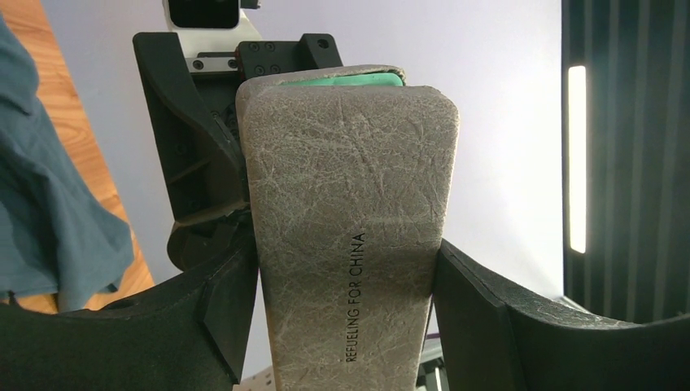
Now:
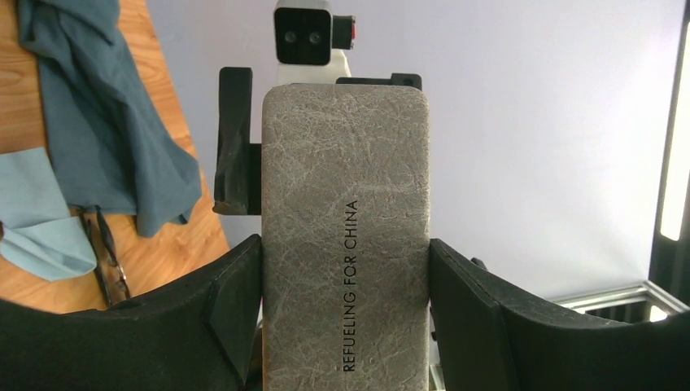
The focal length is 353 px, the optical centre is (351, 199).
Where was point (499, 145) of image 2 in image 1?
hidden
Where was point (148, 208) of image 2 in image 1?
[72, 283]
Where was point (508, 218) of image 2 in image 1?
hidden
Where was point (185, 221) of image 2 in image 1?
[115, 289]
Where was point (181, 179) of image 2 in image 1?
[111, 247]
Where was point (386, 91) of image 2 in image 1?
moved
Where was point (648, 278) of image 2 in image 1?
[563, 295]
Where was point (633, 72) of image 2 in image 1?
[529, 119]
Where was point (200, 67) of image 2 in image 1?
[127, 123]
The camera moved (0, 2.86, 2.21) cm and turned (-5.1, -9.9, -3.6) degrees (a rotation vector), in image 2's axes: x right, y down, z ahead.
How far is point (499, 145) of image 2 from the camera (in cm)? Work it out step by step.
Match in image 1: hidden, so can't triangulate
Estimated depth ≈ 70.7 cm
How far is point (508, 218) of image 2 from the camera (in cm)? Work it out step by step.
Match in image 1: hidden, so can't triangulate
Estimated depth ≈ 76.6 cm
